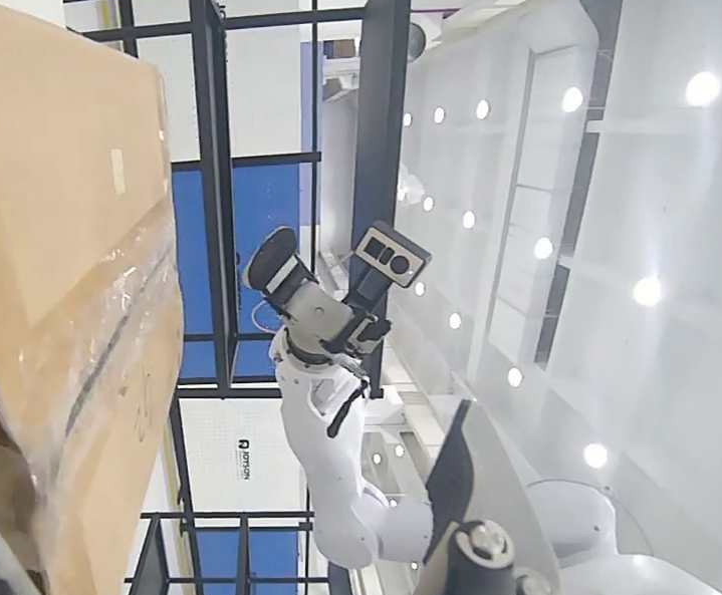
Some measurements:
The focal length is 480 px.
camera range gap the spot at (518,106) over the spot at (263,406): 2.40 m.
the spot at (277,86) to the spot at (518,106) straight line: 3.52 m.
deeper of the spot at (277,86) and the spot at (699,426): The spot at (699,426).
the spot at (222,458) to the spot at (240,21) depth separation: 2.20 m.
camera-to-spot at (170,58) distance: 2.71 m.
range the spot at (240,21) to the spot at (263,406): 2.62 m.
